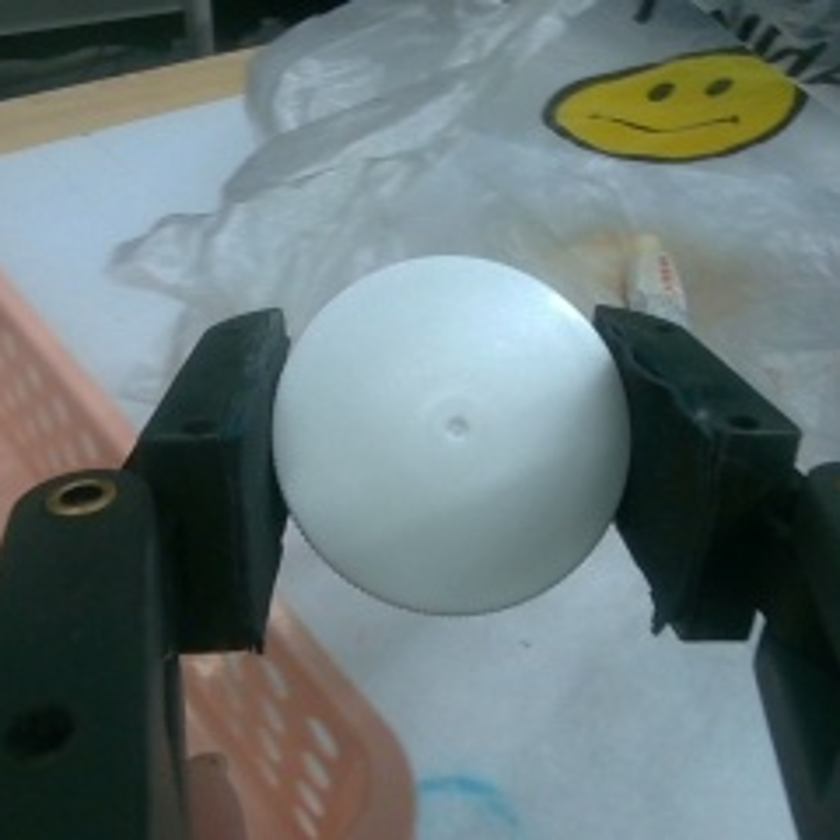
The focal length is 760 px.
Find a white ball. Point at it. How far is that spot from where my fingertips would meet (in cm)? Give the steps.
Where the fingertips would meet: pixel (433, 388), depth ≈ 10.8 cm
White ball: pixel (453, 432), depth ≈ 7.6 cm
Ahead = object depth - fingertip depth = 7.6 - 10.8 = -3.2 cm
Right of the fingertips ≈ 0.1 cm
Down from the fingertips ≈ 0.6 cm
Total distance = √(ahead² + right² + down²) = √((-3.2)² + 0.1² + 0.6²) = 3.3 cm
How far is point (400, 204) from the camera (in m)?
0.385
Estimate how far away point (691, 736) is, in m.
0.218
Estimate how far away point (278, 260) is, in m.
0.353
